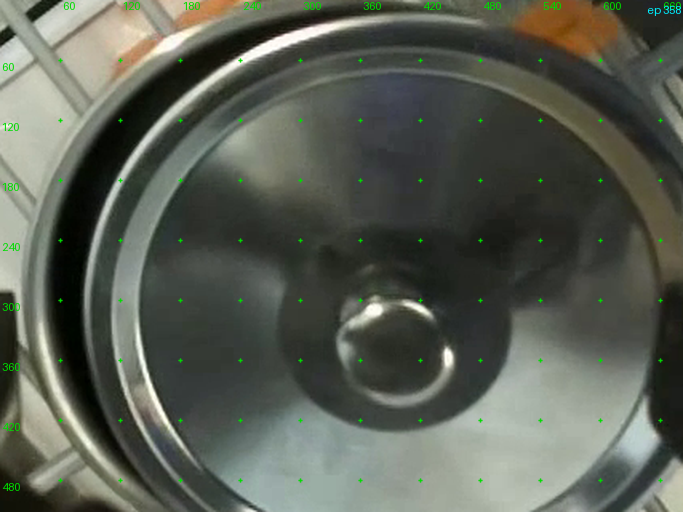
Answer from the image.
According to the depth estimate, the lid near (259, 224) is 192 mm from the camera.
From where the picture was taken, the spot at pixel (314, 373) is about 200 mm away.
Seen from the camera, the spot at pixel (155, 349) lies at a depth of 199 mm.
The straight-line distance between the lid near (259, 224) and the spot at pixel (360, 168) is 19 mm.
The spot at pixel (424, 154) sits 186 mm from the camera.
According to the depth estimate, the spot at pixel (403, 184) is 188 mm from the camera.
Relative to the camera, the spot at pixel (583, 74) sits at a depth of 179 mm.
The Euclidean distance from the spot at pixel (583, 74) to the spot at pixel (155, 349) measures 81 mm.
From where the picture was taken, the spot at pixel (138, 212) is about 192 mm away.
